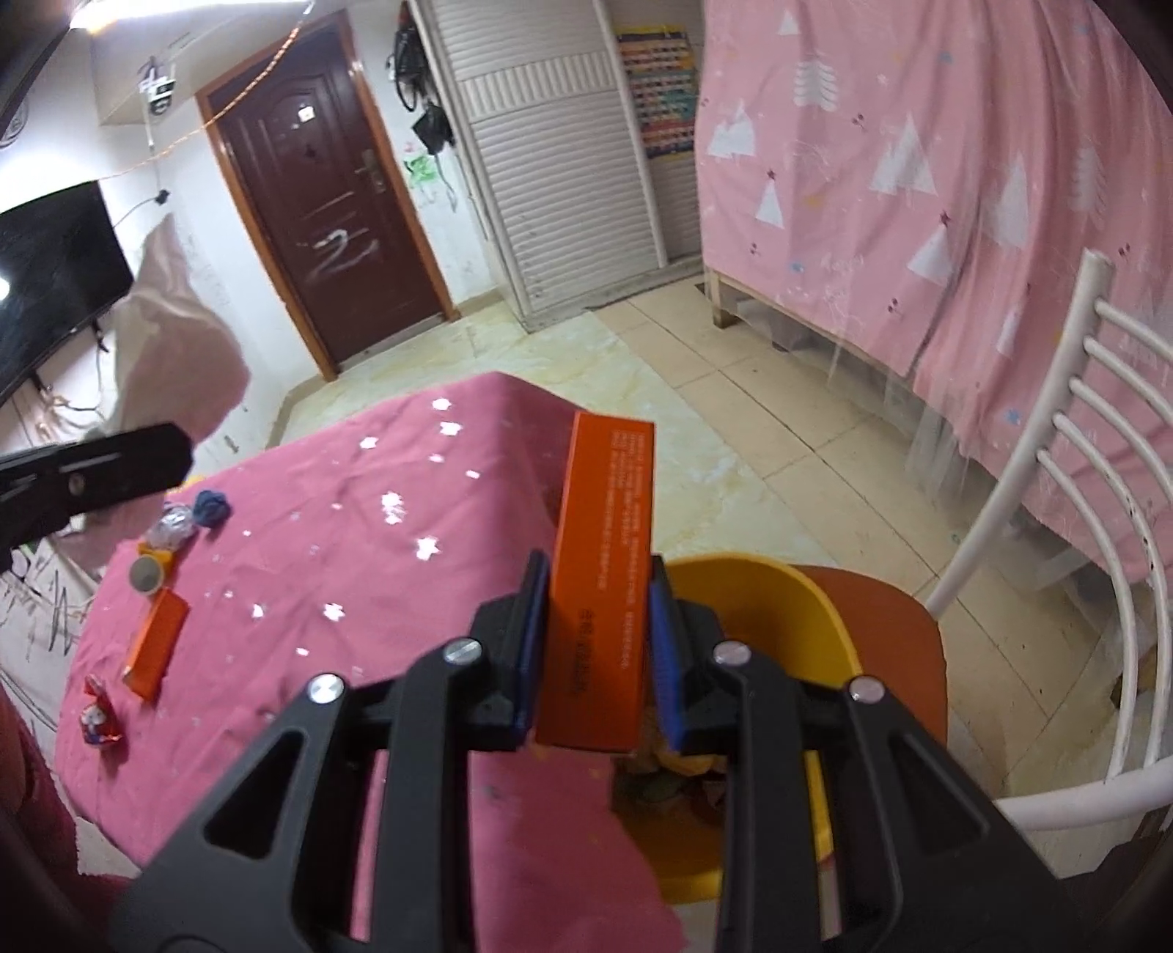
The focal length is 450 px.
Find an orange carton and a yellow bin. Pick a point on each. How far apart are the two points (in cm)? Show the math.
Orange carton: pixel (592, 673), depth: about 9.2 cm
Yellow bin: pixel (767, 607), depth: about 31.0 cm
Offset across the image: about 14.6 cm
Depth offset = 31.0 - 9.2 = 21.8 cm
Distance = sqrt(offset across the image^2 + depth offset^2) = sqrt(14.6^2 + 21.8^2) = 26.2 cm
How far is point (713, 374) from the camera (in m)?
1.534
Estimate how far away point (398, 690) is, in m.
0.070
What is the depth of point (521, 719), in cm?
6.8
